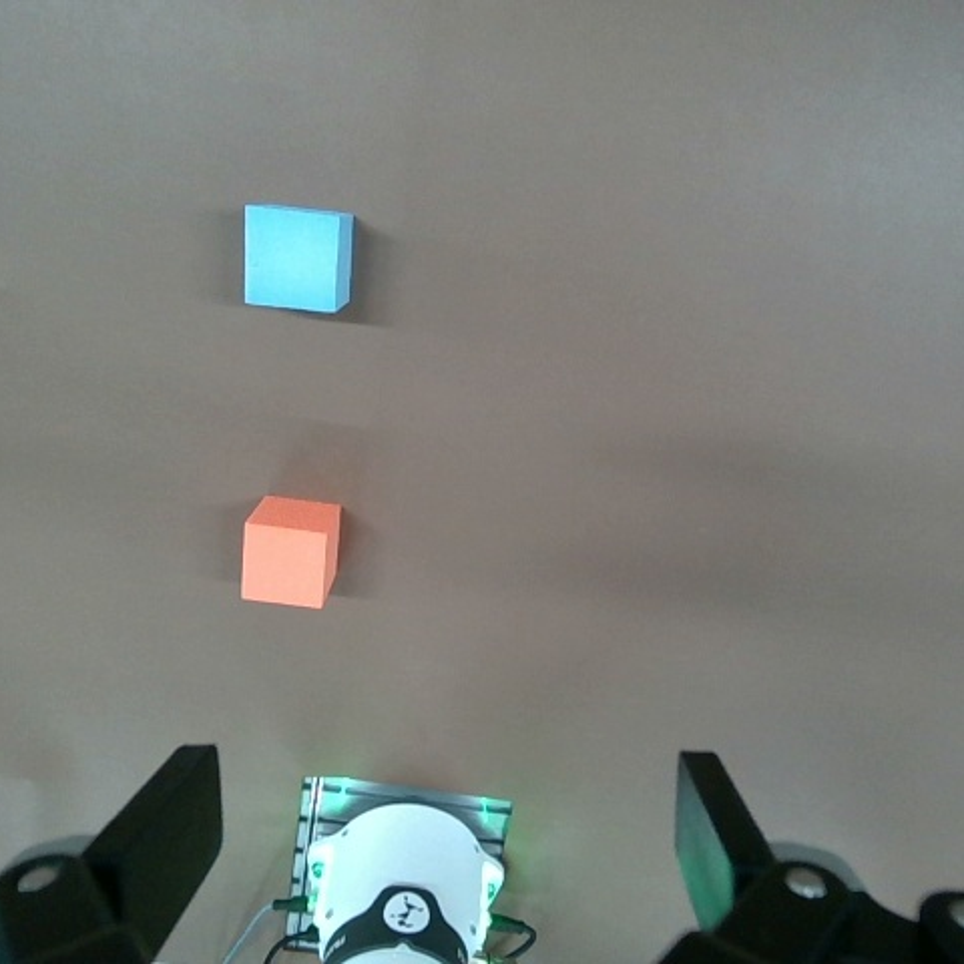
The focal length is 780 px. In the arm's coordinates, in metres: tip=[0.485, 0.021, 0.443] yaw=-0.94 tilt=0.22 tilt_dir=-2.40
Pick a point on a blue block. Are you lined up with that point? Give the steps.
Blue block: at (294, 246)
Going straight down, the gripper lands at: (471, 372)
Offset right in the image: about -0.110 m
Offset up in the image: about 0.095 m
Image right, in the arm's axes = (cos(yaw), sin(yaw)) = (cos(-0.94), sin(-0.94)) = (0.590, -0.808)
Image up, in the arm's axes = (-sin(yaw), cos(yaw)) = (0.808, 0.590)
Move = offset right * image right + offset up * image up = -0.110 * (0.590, -0.808) + 0.095 * (0.808, 0.590) = (0.012, 0.145) m
Goal = tip + move = (0.485, 0.021) + (0.012, 0.145) = (0.497, 0.166) m
Distance to move = sqrt(0.012^2 + 0.145^2) = 0.145 m
Lined up (within 0.02 m)? 0.145 >= 0.02, so no
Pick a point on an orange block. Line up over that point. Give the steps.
Orange block: at (290, 533)
Going straight down, the gripper lands at: (471, 372)
Offset right in the image: about -0.135 m
Offset up in the image: about -0.105 m
Image right, in the arm's axes = (cos(yaw), sin(yaw)) = (cos(-0.94), sin(-0.94)) = (0.590, -0.808)
Image up, in the arm's axes = (-sin(yaw), cos(yaw)) = (0.808, 0.590)
Move = offset right * image right + offset up * image up = -0.135 * (0.590, -0.808) + (-0.105) * (0.808, 0.590) = (-0.164, 0.047) m
Goal = tip + move = (0.485, 0.021) + (-0.164, 0.047) = (0.321, 0.068) m
Distance to move = sqrt((-0.164)^2 + 0.047^2) = 0.171 m
Lined up before the move (within 0.02 m)? 0.171 >= 0.02, so no
